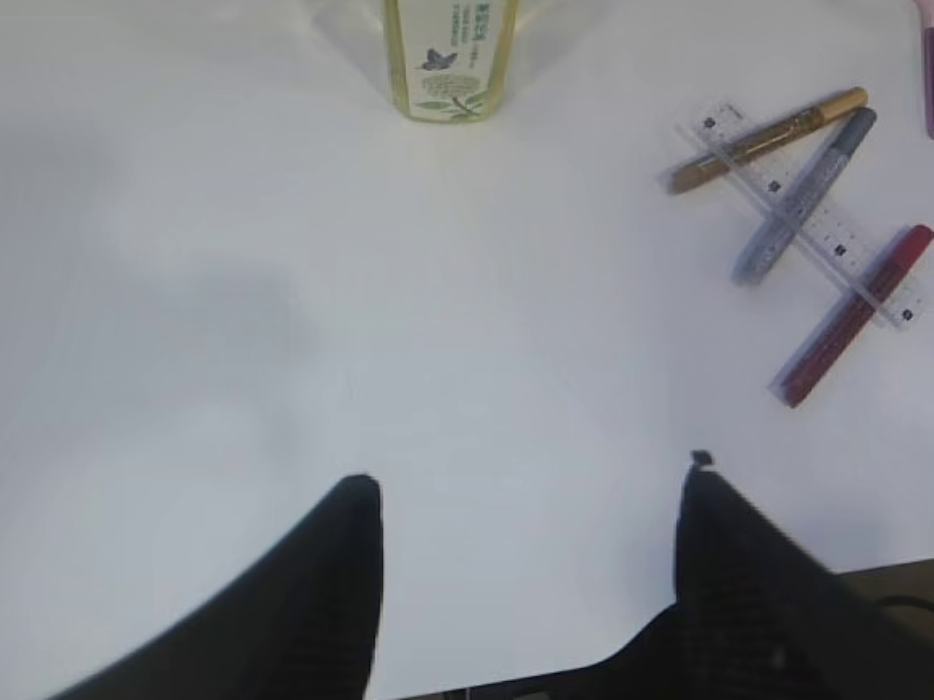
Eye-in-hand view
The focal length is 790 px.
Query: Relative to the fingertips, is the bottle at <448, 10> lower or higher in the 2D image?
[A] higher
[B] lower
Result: [A] higher
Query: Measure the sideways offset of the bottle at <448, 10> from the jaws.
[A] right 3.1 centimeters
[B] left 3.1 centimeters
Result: [B] left 3.1 centimeters
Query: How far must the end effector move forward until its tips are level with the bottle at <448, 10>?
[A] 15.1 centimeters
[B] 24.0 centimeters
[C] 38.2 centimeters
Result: [B] 24.0 centimeters
